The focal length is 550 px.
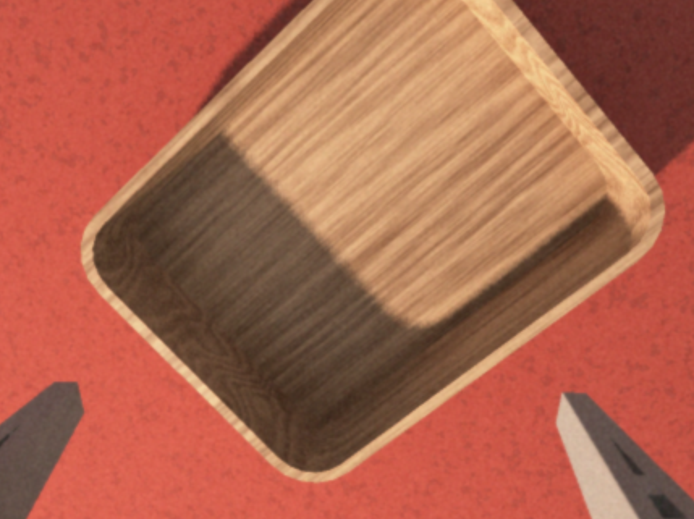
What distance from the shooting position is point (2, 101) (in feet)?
0.734

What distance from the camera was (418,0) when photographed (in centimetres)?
19.6

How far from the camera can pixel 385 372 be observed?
0.246 meters

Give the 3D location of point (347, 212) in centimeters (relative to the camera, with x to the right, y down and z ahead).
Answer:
(0.0, -2.0, 22.4)

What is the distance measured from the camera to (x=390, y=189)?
0.220m

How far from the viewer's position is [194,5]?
20.6cm

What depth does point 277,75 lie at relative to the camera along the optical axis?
0.204 meters

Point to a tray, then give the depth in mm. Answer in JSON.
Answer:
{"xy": [374, 210], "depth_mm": 223}

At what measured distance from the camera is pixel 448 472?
0.263 meters

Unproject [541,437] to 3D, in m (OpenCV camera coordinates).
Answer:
(0.087, 0.079, 0.253)

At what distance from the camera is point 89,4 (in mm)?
209
